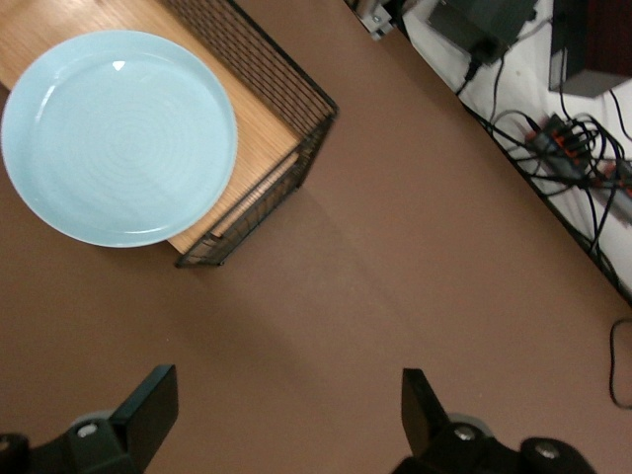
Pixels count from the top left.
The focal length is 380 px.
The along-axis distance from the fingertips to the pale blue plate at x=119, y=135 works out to 18.7 cm.
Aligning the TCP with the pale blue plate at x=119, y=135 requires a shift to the left.
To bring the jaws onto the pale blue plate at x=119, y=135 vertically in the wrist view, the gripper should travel 12.9 cm up.
